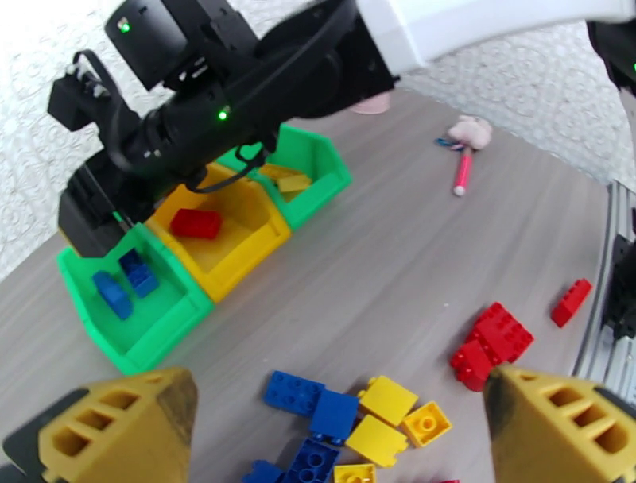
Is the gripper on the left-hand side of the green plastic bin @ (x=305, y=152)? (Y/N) N
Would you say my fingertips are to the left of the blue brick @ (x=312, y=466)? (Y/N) N
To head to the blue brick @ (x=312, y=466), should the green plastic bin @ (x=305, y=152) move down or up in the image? down
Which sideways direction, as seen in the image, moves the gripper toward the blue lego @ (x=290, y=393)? left
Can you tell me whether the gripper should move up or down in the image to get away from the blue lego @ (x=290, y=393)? up
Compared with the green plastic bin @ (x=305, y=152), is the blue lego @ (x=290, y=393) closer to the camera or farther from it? closer
